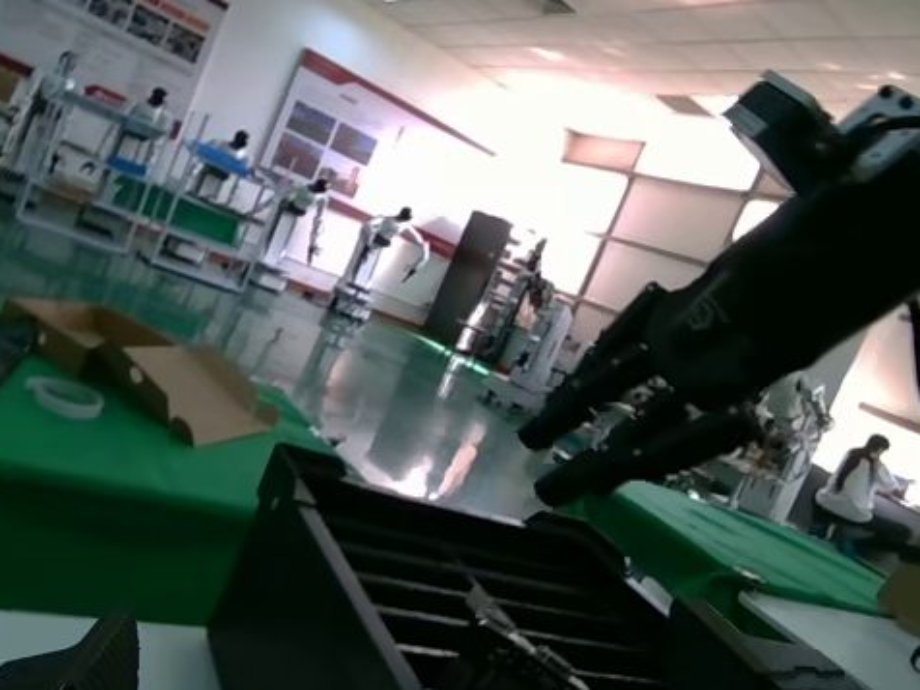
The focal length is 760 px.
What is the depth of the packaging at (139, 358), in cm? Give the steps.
True span ≈ 42.6 cm
Endpoints: (39, 300), (263, 430)
Apparent span = sqrt((263 - 39)^2 + (430 - 300)^2) = 259 px
Depth = focal length * true span / apparent span = 760 * 42.6 / 259 = 125.0 cm
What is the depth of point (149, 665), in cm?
53.5
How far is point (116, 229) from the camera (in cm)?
662.6
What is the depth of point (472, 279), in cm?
823.7
